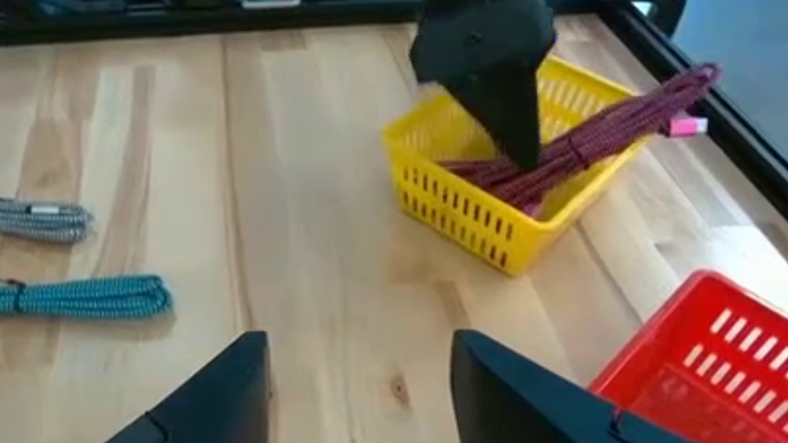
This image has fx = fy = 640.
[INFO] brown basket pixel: no brown basket visible
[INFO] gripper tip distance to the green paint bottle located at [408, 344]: not in this picture
